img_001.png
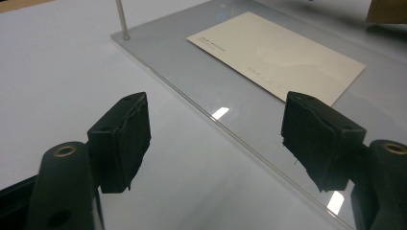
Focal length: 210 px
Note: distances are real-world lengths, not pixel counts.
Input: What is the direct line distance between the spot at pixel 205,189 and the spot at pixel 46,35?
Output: 0.278 meters
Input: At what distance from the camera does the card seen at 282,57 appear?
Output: 0.256 meters
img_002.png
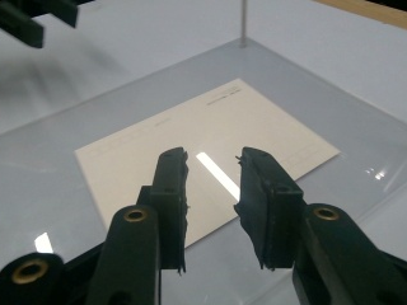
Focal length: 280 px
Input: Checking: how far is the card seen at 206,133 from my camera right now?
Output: 0.245 meters
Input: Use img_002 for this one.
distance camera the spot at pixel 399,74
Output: 0.292 meters
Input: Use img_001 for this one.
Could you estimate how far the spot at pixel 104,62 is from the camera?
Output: 0.235 meters
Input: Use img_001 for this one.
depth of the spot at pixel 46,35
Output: 0.262 meters
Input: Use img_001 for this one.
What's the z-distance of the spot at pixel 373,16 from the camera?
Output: 0.305 meters
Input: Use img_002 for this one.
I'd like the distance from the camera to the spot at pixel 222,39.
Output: 0.367 meters
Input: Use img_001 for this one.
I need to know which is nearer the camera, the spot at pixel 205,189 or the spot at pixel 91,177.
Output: the spot at pixel 91,177
